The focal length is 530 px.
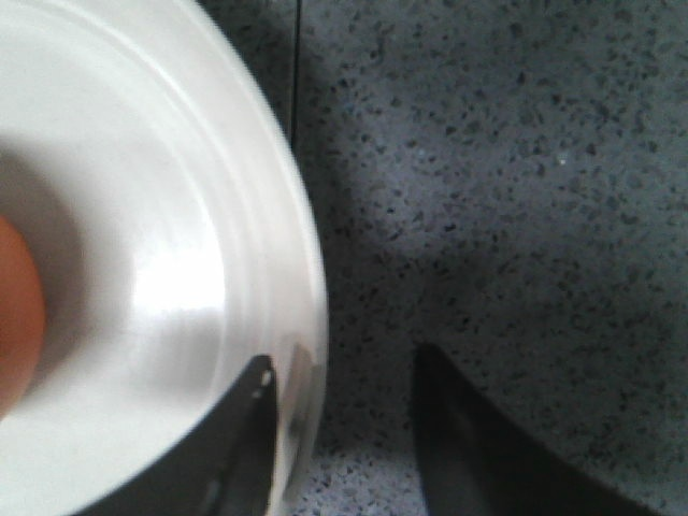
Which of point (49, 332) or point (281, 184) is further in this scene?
point (49, 332)

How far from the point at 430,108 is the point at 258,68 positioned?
0.147ft

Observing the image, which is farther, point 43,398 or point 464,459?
point 43,398

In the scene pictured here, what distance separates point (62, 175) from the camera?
14.1 centimetres

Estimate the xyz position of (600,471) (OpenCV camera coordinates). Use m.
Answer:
(0.068, 0.059, 0.139)

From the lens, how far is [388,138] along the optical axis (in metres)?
0.134

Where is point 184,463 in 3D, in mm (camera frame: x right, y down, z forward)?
(-22, 30, 74)

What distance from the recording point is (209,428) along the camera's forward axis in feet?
0.272

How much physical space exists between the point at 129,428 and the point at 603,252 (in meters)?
0.133

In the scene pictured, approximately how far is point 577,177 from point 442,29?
0.049m

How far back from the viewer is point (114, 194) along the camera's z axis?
141 mm

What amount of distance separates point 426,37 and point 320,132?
0.114 ft

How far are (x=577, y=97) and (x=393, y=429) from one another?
9.6 cm

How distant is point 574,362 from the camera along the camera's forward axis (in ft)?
0.448

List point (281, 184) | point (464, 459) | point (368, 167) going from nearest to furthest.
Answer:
point (464, 459), point (281, 184), point (368, 167)

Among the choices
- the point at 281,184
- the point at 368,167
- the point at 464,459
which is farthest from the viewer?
the point at 368,167

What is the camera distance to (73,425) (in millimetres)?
147

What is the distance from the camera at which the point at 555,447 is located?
5.49 inches

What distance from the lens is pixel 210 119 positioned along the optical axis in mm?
126

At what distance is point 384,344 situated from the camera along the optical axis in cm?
14.0

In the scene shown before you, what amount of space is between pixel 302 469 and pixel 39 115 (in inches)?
4.31

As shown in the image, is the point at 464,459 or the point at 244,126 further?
the point at 244,126

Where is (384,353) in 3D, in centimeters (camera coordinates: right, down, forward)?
(1.2, 2.8, 14.0)
